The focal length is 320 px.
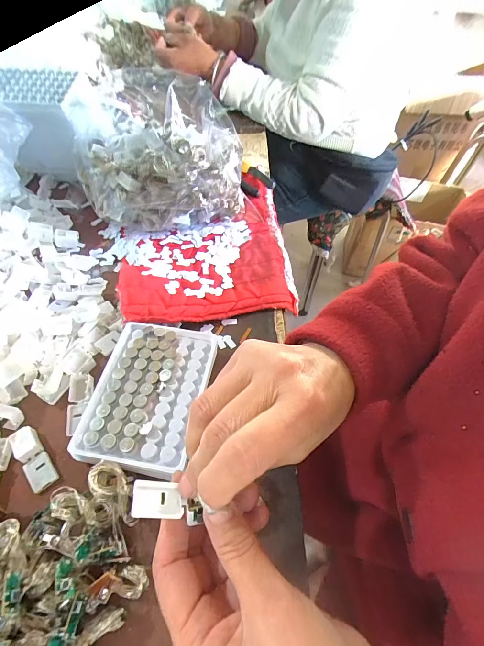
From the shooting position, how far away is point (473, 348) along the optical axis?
19.1cm

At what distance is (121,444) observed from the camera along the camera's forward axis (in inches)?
10.10

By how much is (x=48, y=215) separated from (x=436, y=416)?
0.510 m

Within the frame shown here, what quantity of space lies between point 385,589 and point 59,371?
34.7cm

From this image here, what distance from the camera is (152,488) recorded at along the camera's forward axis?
184 mm

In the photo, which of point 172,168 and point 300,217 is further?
point 300,217

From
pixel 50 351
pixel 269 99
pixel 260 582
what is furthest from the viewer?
pixel 269 99

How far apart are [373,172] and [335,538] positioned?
0.771 meters

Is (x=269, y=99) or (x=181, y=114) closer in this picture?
(x=181, y=114)

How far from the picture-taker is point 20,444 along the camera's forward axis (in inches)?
10.77

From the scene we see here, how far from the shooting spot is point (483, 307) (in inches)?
7.57

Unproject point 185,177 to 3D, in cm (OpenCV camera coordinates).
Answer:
(-6.7, -17.2, 38.3)

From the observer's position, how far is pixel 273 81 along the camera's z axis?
2.081 feet

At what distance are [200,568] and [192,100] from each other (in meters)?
0.531

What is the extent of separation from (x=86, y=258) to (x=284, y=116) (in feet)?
1.535

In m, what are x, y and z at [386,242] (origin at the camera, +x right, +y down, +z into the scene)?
(0.535, -0.296, 1.193)

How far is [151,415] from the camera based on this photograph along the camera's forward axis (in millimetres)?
279

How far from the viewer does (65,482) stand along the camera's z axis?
26.9 centimetres

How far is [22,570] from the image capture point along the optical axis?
214mm

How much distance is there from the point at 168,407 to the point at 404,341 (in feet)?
0.642

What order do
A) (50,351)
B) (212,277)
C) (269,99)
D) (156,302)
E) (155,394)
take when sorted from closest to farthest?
(155,394)
(50,351)
(156,302)
(212,277)
(269,99)

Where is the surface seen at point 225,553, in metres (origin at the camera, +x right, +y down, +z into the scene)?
(-0.008, 0.115, 0.161)

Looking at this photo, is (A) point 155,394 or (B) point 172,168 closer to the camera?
(A) point 155,394
